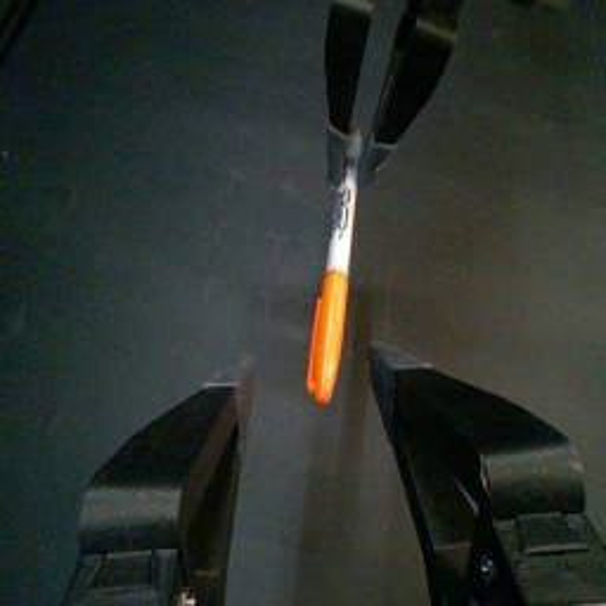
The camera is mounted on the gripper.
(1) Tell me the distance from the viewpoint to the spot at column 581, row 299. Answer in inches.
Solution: 12 in from the camera.
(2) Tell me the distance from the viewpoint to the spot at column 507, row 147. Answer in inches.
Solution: 14 in from the camera.
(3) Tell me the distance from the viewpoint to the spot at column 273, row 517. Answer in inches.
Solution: 10 in from the camera.
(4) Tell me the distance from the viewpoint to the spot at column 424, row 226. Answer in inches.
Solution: 13 in from the camera.
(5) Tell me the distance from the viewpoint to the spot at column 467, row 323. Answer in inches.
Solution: 12 in from the camera.
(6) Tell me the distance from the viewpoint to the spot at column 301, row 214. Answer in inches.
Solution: 13 in from the camera.
